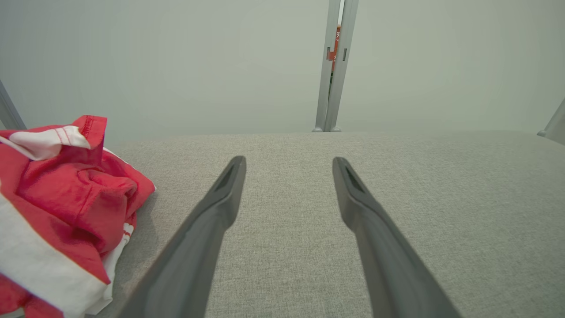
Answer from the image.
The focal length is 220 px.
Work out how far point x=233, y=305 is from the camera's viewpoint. roughly 6.8 in
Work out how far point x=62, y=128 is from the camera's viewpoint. roughly 6.7 in
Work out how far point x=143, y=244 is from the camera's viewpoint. roughly 8.4 in
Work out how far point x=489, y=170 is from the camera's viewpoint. roughly 13.3 in
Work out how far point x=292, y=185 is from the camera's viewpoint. roughly 11.4 in
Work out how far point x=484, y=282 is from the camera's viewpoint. roughly 7.5 in
